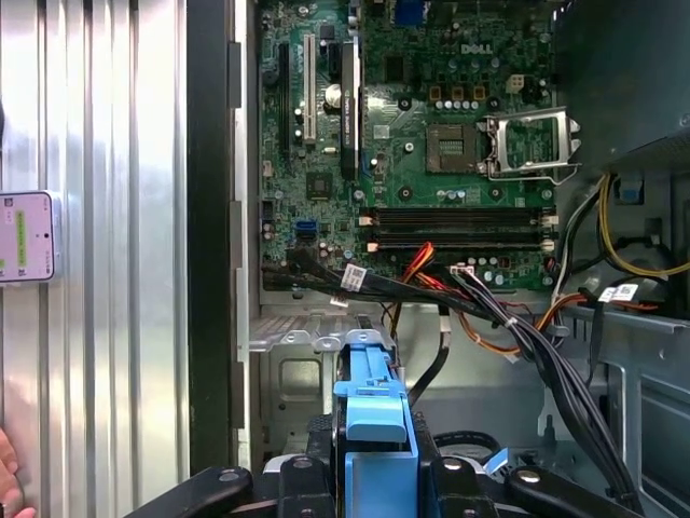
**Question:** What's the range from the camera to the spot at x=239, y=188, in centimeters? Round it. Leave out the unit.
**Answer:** 20

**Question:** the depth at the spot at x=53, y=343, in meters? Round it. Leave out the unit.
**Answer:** 0.37

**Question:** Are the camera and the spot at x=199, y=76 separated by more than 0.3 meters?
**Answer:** No

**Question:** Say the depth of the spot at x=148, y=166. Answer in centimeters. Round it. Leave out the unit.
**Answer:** 37

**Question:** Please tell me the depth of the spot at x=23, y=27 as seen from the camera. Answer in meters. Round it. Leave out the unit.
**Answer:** 0.37

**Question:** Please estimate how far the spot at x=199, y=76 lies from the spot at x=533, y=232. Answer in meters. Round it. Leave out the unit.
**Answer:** 0.27

